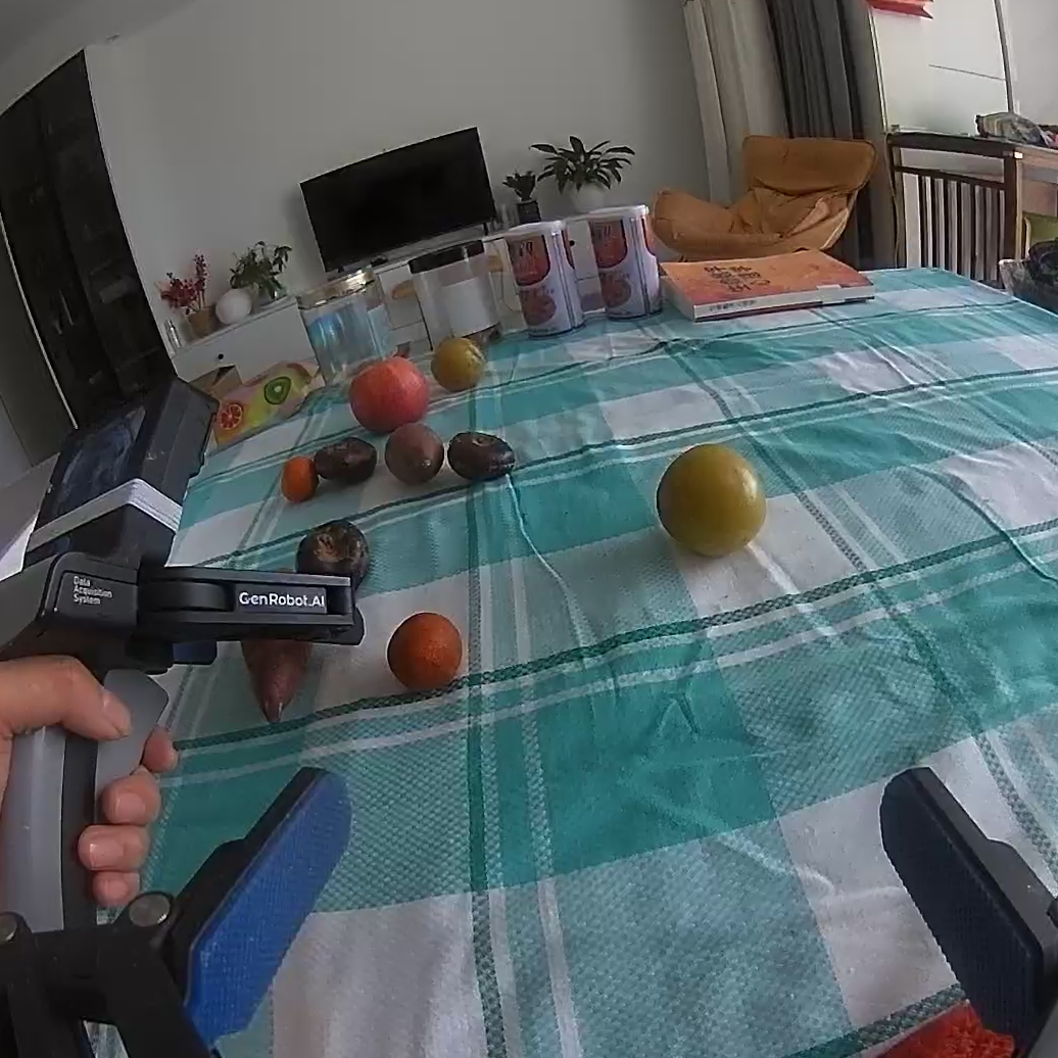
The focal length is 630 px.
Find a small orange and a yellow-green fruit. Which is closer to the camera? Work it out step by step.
Small orange: pixel (424, 652), depth ~ 24.3 cm
Yellow-green fruit: pixel (713, 503), depth ~ 27.0 cm
Compare the depths: 24.3 < 27.0
Closer: small orange
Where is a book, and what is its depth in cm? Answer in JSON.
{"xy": [730, 287], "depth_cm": 58.5}
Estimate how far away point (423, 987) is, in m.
0.16
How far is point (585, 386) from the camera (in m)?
0.49
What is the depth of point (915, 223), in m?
1.93
